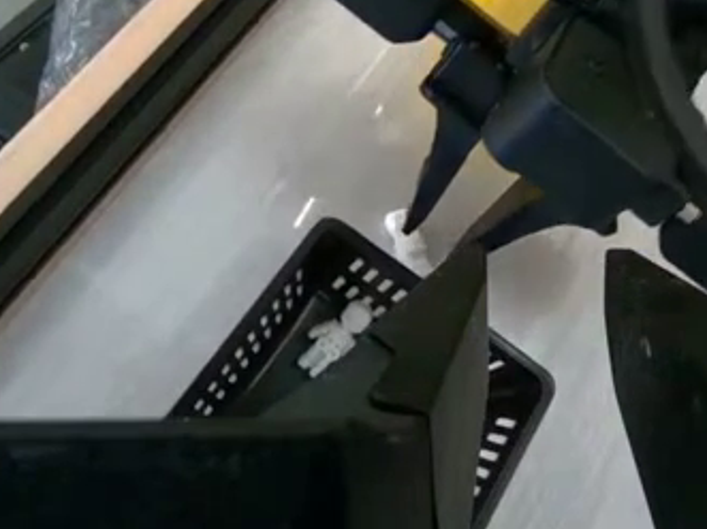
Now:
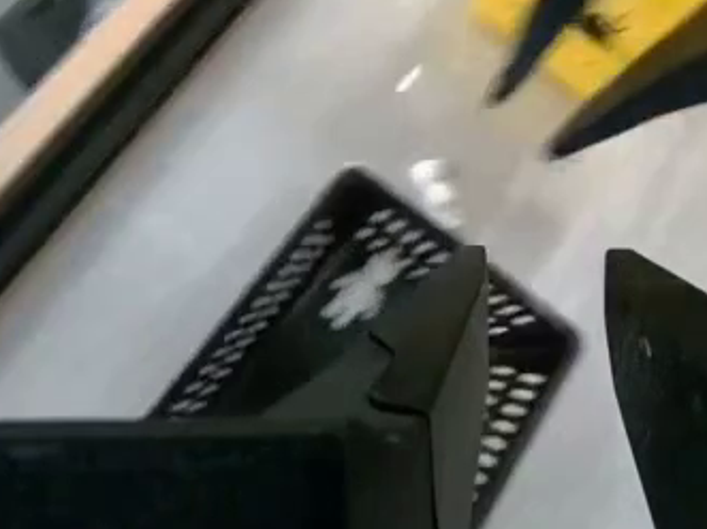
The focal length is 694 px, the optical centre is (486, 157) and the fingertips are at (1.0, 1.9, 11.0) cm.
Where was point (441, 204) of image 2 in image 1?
[409, 254]
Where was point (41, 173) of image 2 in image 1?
[18, 226]
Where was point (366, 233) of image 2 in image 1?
[341, 283]
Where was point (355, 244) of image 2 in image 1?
[331, 294]
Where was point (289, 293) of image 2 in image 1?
[261, 344]
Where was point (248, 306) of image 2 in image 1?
[232, 356]
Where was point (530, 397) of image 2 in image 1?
[504, 441]
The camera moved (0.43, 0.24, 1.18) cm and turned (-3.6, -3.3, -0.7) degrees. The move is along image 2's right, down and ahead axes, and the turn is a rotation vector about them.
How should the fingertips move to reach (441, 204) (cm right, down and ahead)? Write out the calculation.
Match in image 1: (409, 254)
Lens distortion: small
Without the rotation = (409, 254) rotated by (3.6, 3.3, 0.7) degrees = (449, 209)
Shift in x = 449 − 441 = 8 px, too small to triangulate
Estimated depth ≈ 31.6 cm
Right of the camera = (x − centre x) × depth ÷ focal length = (441 − 486) × 31.6 ÷ 694 = -2.0 cm
Down from the camera = (y − centre y) × depth ÷ focal length = (204 − 157) × 31.6 ÷ 694 = 2.1 cm
Offset = (right, down, depth) − fingertips = (-2.0, 2.1, 31.6) − (1.0, 1.9, 11.0) = (-3.0, 0.2, 20.6) cm
Would the fingertips close on that exact spot? no
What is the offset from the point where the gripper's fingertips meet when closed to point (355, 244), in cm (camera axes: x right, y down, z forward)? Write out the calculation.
Match in image 1: (331, 294)
Lens distortion: small, but the point shifts too little to triangulate reliably
Estimated depth ≈ 28.1 cm
Right of the camera = (x − centre x) × depth ÷ focal length = (355 − 486) × 28.1 ÷ 694 = -5.3 cm
Down from the camera = (y − centre y) × depth ÷ focal length = (244 − 157) × 28.1 ÷ 694 = 3.5 cm
Offset = (right, down, depth) − fingertips = (-5.3, 3.5, 28.1) − (1.0, 1.9, 11.0) = (-6.3, 1.6, 17.1) cm
Would the fingertips close on that exact spot? no
